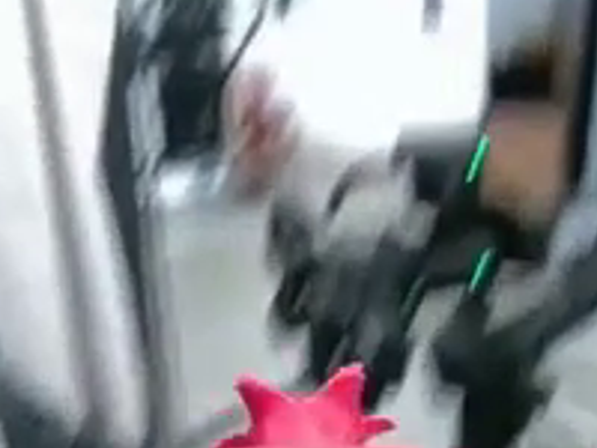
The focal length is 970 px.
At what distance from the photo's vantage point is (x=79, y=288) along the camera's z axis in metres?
2.659

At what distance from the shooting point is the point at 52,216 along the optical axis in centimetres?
259.8

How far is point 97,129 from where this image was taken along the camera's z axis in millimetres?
2687

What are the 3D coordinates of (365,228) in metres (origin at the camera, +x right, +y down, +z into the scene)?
(0.049, 0.004, 0.730)

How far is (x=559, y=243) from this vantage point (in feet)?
2.757

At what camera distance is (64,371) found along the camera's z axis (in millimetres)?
2647

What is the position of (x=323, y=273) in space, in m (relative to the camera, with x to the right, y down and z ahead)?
(0.017, 0.036, 0.705)

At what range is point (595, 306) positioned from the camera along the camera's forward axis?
883mm

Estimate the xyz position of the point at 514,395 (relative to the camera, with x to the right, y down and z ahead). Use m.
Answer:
(0.177, 0.142, 0.805)

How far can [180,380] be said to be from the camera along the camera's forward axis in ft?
10.002

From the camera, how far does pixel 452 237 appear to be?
735 mm

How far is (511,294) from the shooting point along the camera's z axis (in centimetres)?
81.0

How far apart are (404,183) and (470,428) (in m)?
0.230
